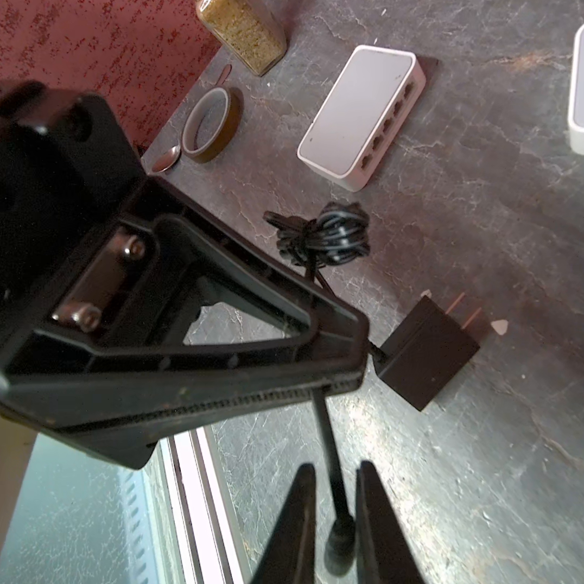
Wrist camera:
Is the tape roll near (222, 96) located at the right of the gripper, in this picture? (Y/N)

N.

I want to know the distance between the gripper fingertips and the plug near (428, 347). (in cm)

Roughly 11.6 cm.

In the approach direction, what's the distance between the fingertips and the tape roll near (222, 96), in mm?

Around 424 mm forward.

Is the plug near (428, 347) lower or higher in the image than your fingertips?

In the image, the plug near (428, 347) appears higher than the fingertips.

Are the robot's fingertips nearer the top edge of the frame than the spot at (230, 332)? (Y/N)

N.

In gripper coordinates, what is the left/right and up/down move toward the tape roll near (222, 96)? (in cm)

Move 12.3 cm left and 6.9 cm up.

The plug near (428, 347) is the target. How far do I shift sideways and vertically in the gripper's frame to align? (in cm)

The gripper should go 5.5 cm right and 3.2 cm down.

